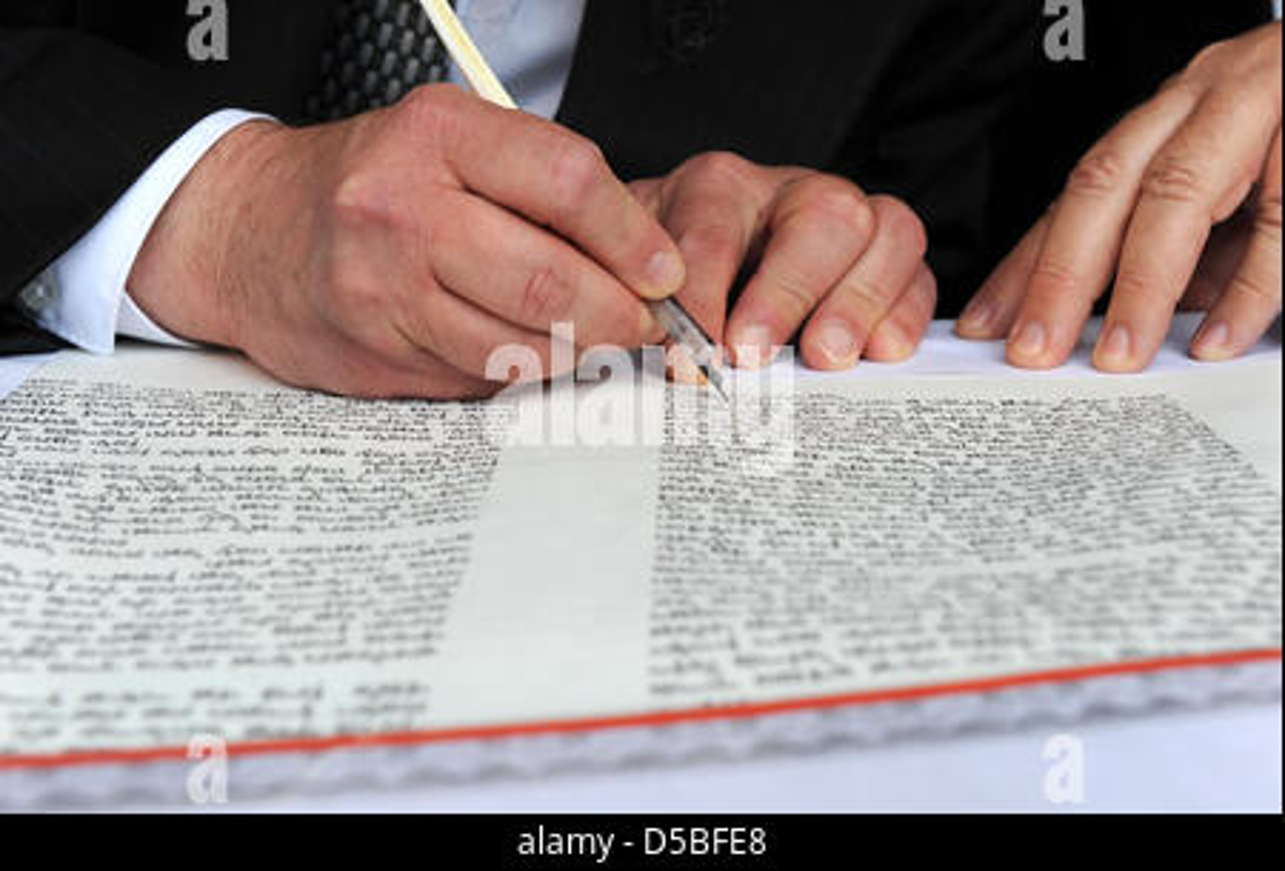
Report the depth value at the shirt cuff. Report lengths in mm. 607mm
